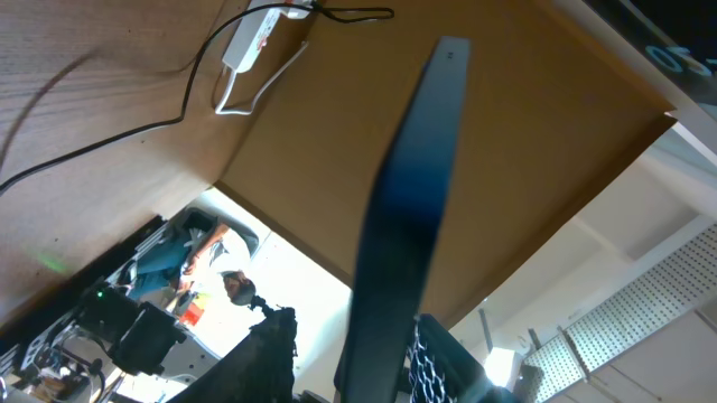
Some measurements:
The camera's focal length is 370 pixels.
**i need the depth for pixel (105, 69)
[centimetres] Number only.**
29.0

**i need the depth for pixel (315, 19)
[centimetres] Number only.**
83.0

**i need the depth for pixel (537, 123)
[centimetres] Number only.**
87.3

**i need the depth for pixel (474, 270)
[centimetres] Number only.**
102.6

